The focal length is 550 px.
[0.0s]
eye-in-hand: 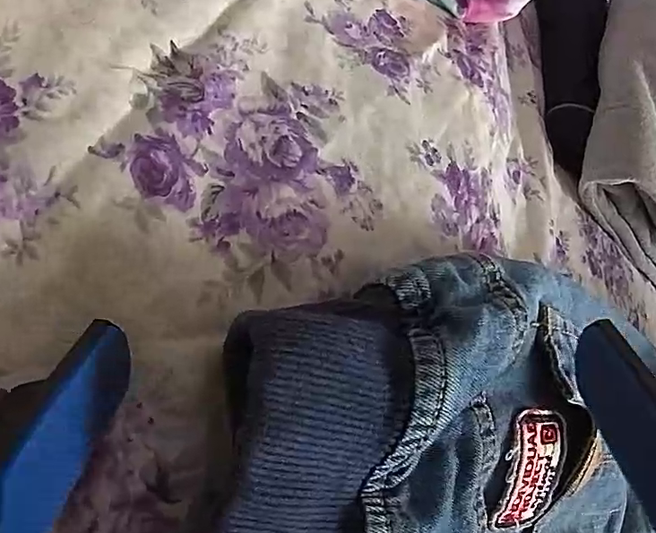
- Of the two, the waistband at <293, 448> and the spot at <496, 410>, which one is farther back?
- The spot at <496, 410>
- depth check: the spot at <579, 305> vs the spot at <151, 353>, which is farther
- The spot at <579, 305>
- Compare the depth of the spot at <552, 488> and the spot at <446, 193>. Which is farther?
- The spot at <446, 193>
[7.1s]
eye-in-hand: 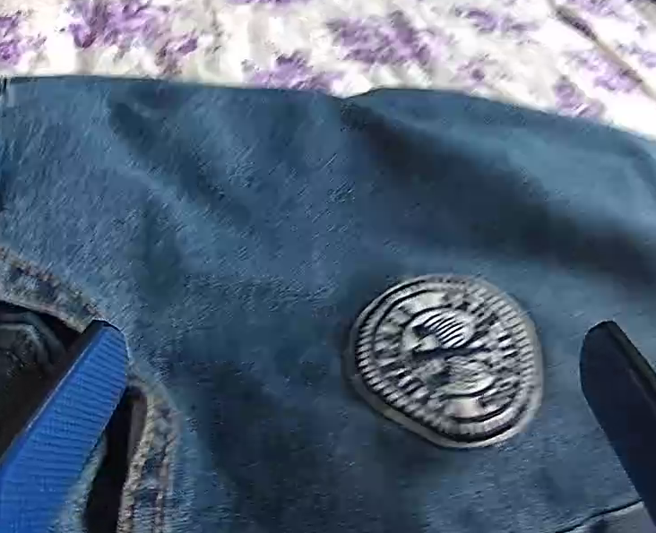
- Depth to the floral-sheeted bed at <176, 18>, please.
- 27.2 cm
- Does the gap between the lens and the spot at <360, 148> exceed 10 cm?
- Yes
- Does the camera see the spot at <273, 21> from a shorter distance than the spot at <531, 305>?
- No
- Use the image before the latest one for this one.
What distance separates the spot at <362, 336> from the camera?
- 12.4 cm
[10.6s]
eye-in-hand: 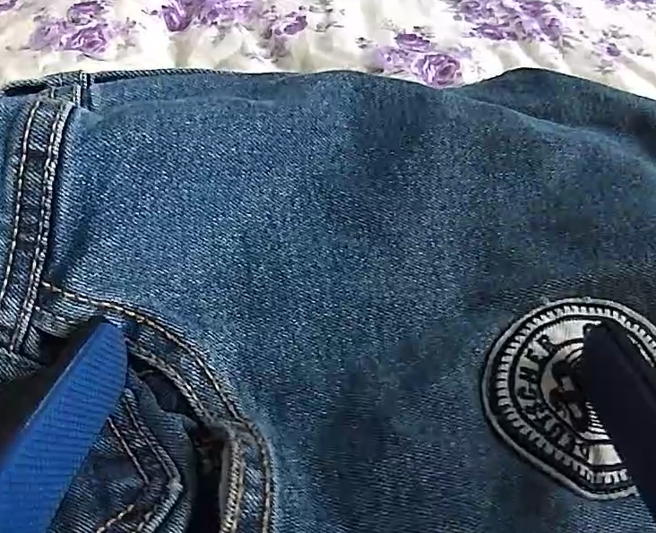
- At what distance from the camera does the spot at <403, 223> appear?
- 12.3 cm
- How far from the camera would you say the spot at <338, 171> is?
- 12.5 cm
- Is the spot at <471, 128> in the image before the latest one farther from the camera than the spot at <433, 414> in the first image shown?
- Yes
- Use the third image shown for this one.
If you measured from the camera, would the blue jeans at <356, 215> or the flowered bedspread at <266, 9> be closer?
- The blue jeans
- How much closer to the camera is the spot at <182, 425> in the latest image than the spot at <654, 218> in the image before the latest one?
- 6.0 cm
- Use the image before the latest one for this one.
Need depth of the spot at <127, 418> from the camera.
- 12.0 cm
